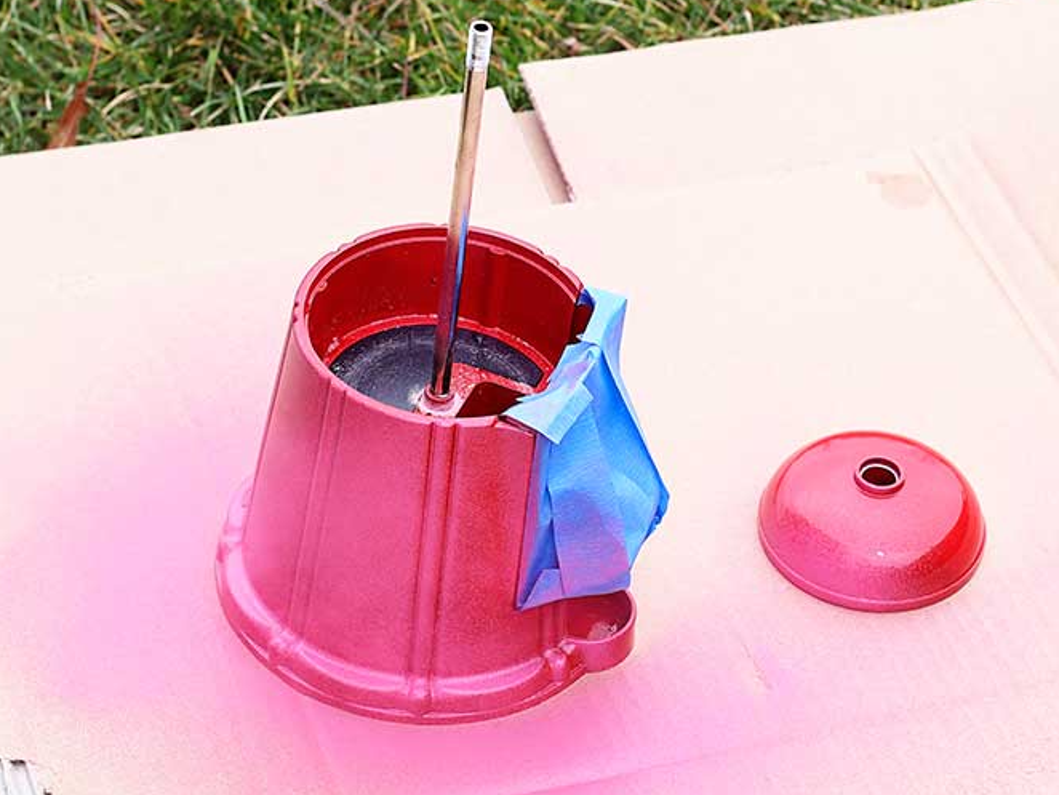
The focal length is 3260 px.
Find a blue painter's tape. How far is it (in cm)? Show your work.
Position in the image: (587, 469)
Edge pixels: (576, 595), (600, 293)
Size in pixels = √((600 − 576)² + (595 − 293)²) = 303 px
Actual size ≈ 9.8 cm
Distance = focal length × actual size / size in pixels = 3260 × 9.8 / 303 = 105.4 cm
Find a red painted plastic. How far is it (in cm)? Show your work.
Position in the image: (408, 503)
Edge pixels: (408, 226), (408, 720)
Size in pixels = 720 − 226 = 494 px
Actual size ≈ 16.5 cm
Distance = focal length × actual size / size in pixels = 3260 × 16.5 / 494 = 108.9 cm
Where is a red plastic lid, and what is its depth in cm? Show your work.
Position in the image: (872, 523)
Edge pixels: (763, 504), (981, 541)
Size in pixels = √((981 − 763)² + (541 − 504)²) = 221 px
Actual size ≈ 7.7 cm
Distance = focal length × actual size / size in pixels = 3260 × 7.7 / 221 = 113.6 cm
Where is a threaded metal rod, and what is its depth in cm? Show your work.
Position in the image: (459, 207)
Edge pixels: (437, 402), (482, 23)
Size in pixels = √((482 − 437)² + (402 − 23)²) = 382 px
Actual size ≈ 12.1 cm
Distance = focal length × actual size / size in pixels = 3260 × 12.1 / 382 = 103.3 cm
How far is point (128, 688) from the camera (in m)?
1.108
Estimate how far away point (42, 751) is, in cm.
108.7
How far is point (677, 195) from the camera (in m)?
1.262
